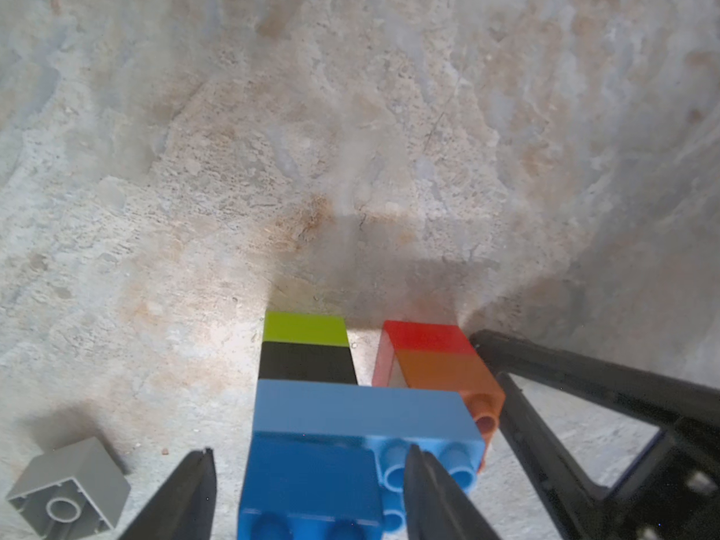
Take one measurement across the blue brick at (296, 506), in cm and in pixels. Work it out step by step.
Physical size ≈ 3.0 cm
Endpoints: (240, 504), (382, 510)
Size in pixels = √((382 - 240)² + (510 - 504)²) = 142 px
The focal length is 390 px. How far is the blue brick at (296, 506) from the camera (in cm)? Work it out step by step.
Distance from the camera = focal length · physical size / size in pixels = 390 · 3.0 / 142 = 8.2 cm
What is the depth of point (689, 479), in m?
0.103
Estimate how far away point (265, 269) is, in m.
0.143
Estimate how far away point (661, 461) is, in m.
0.108
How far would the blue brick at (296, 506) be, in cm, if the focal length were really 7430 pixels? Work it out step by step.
Distance from the camera = focal length · physical size / size in pixels = 7430 · 3.0 / 142 = 157.0 cm
